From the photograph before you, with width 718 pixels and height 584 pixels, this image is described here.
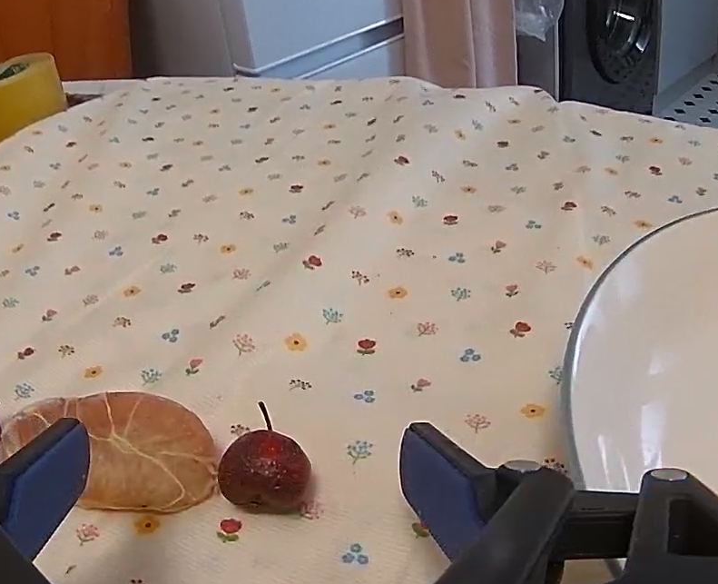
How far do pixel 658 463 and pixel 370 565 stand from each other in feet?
0.283

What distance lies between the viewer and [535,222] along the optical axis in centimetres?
29.8

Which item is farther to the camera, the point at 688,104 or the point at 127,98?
the point at 688,104

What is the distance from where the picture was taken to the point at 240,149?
386mm

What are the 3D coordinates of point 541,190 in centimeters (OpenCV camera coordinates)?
(9.0, -4.8, 32.1)

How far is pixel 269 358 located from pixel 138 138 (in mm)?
233

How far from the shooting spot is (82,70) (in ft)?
3.113

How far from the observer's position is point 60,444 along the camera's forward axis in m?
0.113

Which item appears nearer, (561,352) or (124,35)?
(561,352)

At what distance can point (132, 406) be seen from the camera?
0.196m

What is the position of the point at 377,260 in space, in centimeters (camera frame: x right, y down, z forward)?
(0.8, -1.3, 28.5)

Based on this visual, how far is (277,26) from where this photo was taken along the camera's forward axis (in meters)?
0.935

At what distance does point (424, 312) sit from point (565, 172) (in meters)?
0.129

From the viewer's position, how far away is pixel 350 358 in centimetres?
24.0

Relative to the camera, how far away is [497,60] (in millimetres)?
1202

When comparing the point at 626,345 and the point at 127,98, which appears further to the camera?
the point at 127,98

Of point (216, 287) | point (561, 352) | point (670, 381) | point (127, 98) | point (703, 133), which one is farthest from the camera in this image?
point (127, 98)

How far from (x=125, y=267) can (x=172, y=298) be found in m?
0.038

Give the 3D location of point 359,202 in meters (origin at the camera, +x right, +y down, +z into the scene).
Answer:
(0.001, -0.040, 0.302)

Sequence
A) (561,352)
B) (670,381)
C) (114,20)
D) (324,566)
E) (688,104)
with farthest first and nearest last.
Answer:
(688,104)
(114,20)
(561,352)
(670,381)
(324,566)

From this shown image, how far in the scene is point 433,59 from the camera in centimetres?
115.6

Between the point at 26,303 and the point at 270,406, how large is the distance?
0.131 metres

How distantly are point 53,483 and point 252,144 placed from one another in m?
0.305
